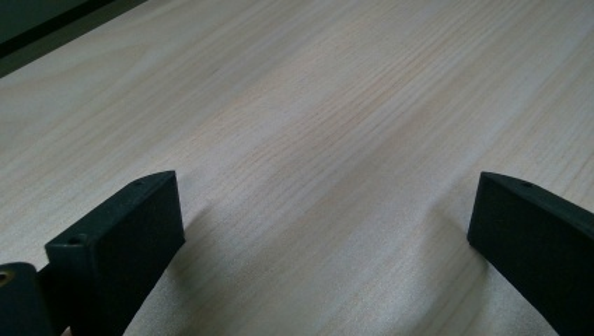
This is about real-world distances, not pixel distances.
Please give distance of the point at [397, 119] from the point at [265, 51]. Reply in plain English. The point at [397, 119] and the point at [265, 51] are 10.0cm apart.
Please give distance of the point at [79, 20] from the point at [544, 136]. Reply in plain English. The point at [79, 20] and the point at [544, 136] are 32.3cm apart.
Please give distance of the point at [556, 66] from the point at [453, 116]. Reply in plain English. The point at [556, 66] and the point at [453, 116] are 8.6cm apart.
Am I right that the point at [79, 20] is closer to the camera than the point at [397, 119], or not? no
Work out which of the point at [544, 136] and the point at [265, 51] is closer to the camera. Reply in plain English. Between the point at [544, 136] and the point at [265, 51], the one more in the foreground is the point at [544, 136].
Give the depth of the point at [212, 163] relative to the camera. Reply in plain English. From the viewpoint of this photo, the point at [212, 163] is 16.9cm away.
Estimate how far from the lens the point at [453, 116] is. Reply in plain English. The point at [453, 116] sits 17.9cm from the camera.
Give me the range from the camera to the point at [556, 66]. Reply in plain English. The estimated depth of the point at [556, 66] from the camera is 19.6cm.
